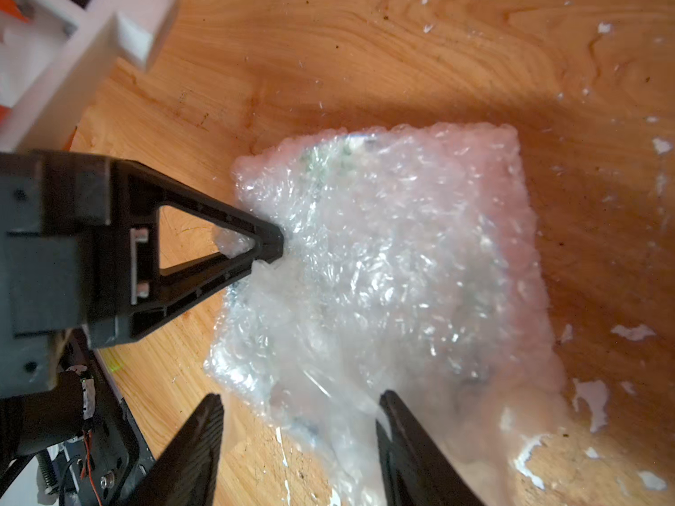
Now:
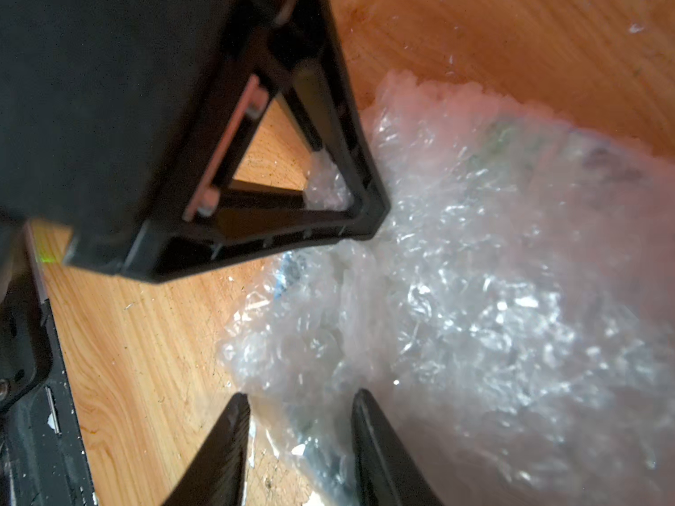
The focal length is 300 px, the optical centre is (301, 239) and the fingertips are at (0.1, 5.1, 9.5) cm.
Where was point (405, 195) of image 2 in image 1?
[284, 220]
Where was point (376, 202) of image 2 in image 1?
[265, 235]
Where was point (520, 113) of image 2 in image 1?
[315, 142]
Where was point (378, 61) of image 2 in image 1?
[276, 128]
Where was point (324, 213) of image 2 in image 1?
[235, 258]
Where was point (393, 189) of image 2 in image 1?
[276, 220]
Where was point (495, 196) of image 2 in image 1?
[332, 197]
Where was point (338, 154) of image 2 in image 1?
[220, 224]
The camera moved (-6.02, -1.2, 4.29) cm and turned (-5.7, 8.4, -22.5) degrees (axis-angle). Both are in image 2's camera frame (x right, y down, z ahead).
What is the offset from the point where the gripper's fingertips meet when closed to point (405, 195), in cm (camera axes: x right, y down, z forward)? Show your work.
In image 1: (284, 220)
Lens distortion: small
Without the rotation = (284, 220) rotated by (5.7, -8.4, 22.5) degrees = (255, 176)
Parallax in x = 255 - 405 = -150 px
Pixels from centre = 255 - 301 = -46 px
Depth = (focal length × move right - pixels from centre × move ahead) / parallax = (300 × (-6.02) - (-46) × 4.29) / (-150) = (-1806 - (-197.34)) / (-150) = -1608.66 / (-150) = 10.7 cm
Right of the camera = (x - centre x) × depth / focal length = (405 - 301) × 10.7 / 300 = 3.7 cm
Down from the camera = (y - centre y) × depth / focal length = (195 - 239) × 10.7 / 300 = -1.6 cm
Offset = (right, down, depth) - fingertips = (3.7, -1.6, 10.7) - (0.1, 5.1, 9.5) = (3.6, -6.7, 1.2) cm
Would closing now pinch that exact spot? no
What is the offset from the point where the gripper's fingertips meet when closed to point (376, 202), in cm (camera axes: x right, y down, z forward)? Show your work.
In image 1: (265, 235)
Lens distortion: small
Without the rotation = (265, 235) rotated by (5.7, -8.4, 22.5) degrees = (230, 182)
Parallax in x = 230 - 376 = -146 px
Pixels from centre = 230 - 301 = -71 px
Depth = (focal length × move right - pixels from centre × move ahead) / parallax = (300 × (-6.02) - (-71) × 4.29) / (-146) = (-1806 - (-304.59)) / (-146) = -1501.41 / (-146) = 10.3 cm
Right of the camera = (x - centre x) × depth / focal length = (376 - 301) × 10.3 / 300 = 2.6 cm
Down from the camera = (y - centre y) × depth / focal length = (202 - 239) × 10.3 / 300 = -1.3 cm
Offset = (right, down, depth) - fingertips = (2.6, -1.3, 10.3) - (0.1, 5.1, 9.5) = (2.5, -6.4, 0.8) cm
Would closing now pinch that exact spot? no
